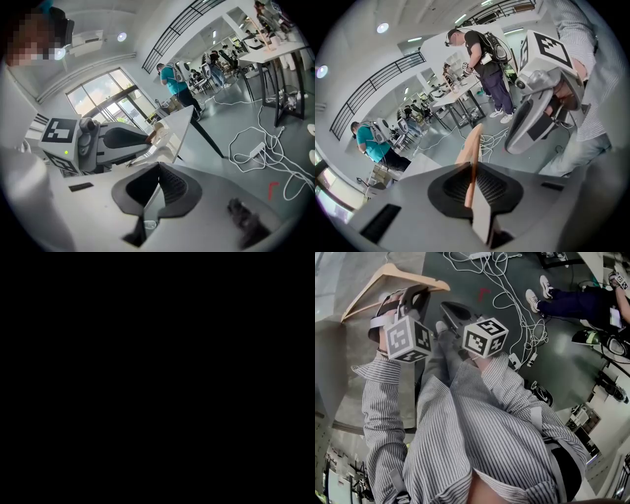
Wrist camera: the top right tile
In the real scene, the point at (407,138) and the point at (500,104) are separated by 4.0 m, point to point.
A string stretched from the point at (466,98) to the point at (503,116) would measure 2.1 m.
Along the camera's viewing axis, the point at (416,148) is 2.1 m out.
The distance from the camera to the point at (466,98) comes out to 3.1 m.
